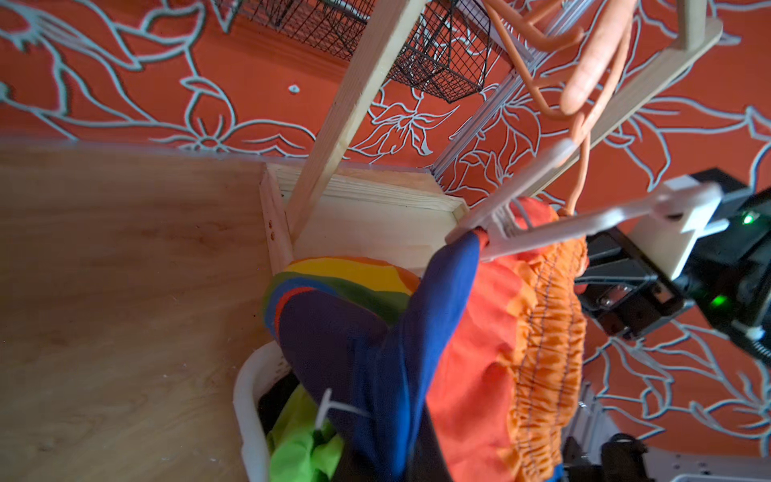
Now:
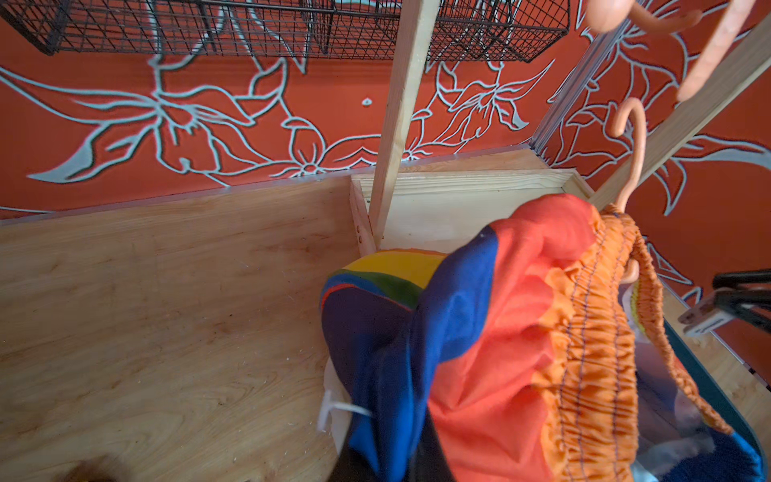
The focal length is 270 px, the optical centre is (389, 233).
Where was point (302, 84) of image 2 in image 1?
[220, 44]
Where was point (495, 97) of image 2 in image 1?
[412, 122]
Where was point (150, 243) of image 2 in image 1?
out of view
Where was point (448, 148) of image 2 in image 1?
[365, 157]
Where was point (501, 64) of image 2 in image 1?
[422, 95]
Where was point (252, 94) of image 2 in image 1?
[145, 31]
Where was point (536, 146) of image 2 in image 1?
[435, 173]
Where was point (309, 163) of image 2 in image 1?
[209, 136]
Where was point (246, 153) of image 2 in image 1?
[117, 102]
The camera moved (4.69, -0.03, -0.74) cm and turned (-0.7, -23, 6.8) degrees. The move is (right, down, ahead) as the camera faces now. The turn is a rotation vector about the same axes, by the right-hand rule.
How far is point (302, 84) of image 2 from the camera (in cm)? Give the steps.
In image 1: (220, 44)
Lens distortion: small, but non-square pixels can throw off triangulation
Estimated depth ≈ 44.7 cm
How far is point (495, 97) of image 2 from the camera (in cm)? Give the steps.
In image 1: (412, 122)
Lens distortion: small, but non-square pixels can throw off triangulation
Estimated depth ≈ 64.0 cm
